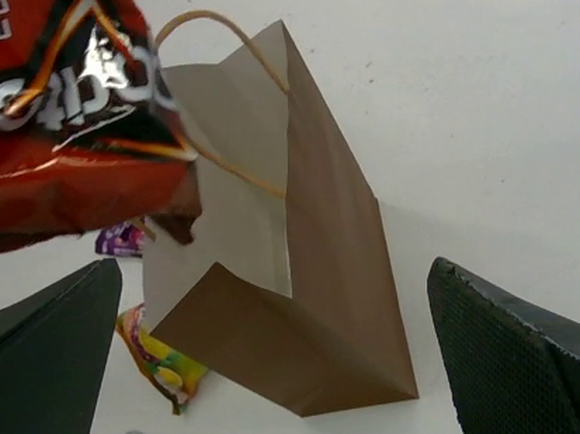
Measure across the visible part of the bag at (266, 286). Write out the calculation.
True size ≈ 28.9 cm
Edge pixels: (219, 63), (292, 410)
Size in the image = √((292 - 219)² + (410 - 63)²) = 355 px
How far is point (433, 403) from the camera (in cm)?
47.7
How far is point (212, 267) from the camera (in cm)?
28.5
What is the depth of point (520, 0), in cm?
65.4
